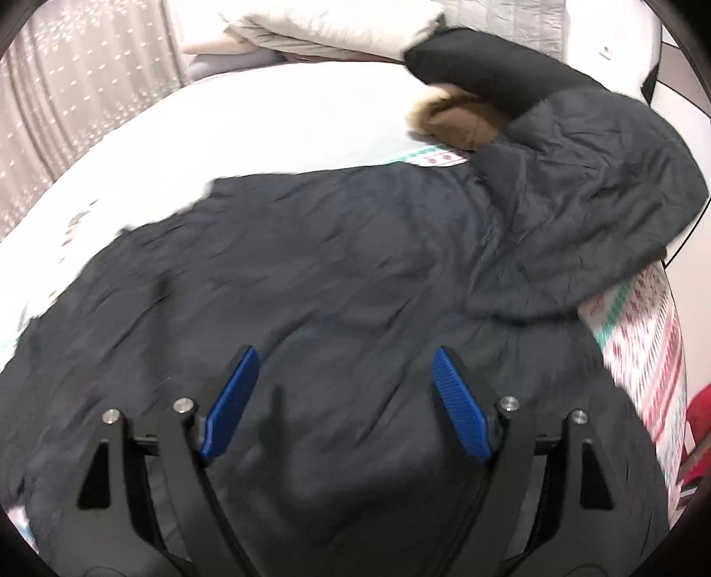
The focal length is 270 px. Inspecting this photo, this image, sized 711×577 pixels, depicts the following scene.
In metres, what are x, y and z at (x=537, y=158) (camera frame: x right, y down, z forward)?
(0.187, -0.123, 0.203)

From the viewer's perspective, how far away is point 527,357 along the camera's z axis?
15.3 cm

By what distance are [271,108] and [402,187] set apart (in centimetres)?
41.2

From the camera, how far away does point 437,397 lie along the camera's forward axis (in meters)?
0.146

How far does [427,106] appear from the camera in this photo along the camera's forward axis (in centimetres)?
31.6

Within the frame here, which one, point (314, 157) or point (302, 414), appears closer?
point (302, 414)

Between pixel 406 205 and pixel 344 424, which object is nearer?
pixel 344 424

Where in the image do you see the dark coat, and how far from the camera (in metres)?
[338, 266], 0.206 metres

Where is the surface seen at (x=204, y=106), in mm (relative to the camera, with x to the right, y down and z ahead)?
(-405, -498, 575)

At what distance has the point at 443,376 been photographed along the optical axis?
10.8 centimetres

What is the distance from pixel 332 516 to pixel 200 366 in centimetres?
12.2

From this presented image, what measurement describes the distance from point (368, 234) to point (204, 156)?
1.110 ft

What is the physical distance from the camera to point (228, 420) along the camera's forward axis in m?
0.078

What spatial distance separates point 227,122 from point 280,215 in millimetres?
393

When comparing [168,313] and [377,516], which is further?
[168,313]

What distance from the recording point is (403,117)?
422 millimetres

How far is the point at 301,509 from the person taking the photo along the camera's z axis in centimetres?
10.8

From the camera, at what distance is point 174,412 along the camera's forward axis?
0.066 metres
